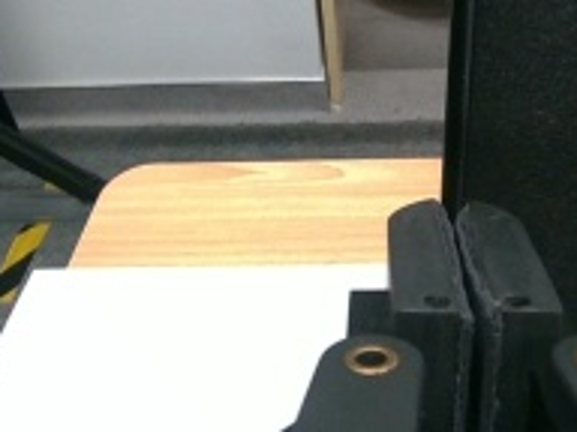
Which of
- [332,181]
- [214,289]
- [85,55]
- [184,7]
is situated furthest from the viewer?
[85,55]

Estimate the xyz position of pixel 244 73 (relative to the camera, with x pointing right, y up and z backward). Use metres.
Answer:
(-0.088, 0.305, -1.417)

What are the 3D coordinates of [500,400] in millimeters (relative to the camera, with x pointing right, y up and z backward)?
(25, -22, -75)

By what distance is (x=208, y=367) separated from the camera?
0.836ft

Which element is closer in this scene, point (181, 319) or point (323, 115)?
point (181, 319)

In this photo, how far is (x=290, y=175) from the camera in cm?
35.8

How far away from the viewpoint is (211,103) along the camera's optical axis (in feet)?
4.816

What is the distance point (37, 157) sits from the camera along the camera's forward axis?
1.219m

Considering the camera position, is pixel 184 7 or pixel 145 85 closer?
pixel 184 7

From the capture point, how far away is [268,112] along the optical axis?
1.465 m

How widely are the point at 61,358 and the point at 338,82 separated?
3.955 feet

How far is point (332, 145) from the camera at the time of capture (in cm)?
136.4

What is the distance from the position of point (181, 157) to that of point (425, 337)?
4.376 ft

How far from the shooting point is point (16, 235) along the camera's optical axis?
128.5 centimetres

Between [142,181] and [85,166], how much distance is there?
1.082 m

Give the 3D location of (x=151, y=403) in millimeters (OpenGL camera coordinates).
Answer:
(-49, -69, -247)

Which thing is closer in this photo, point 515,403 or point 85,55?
point 515,403

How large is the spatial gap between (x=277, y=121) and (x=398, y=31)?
1.539 ft

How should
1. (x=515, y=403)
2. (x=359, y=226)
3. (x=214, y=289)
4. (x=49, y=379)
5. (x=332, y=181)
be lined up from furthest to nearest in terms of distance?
1. (x=332, y=181)
2. (x=359, y=226)
3. (x=214, y=289)
4. (x=49, y=379)
5. (x=515, y=403)

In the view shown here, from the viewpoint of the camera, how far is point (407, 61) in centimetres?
156.2

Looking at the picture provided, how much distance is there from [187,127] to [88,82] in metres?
0.230

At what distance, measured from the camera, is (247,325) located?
0.267m

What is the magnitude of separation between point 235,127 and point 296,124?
0.130 m
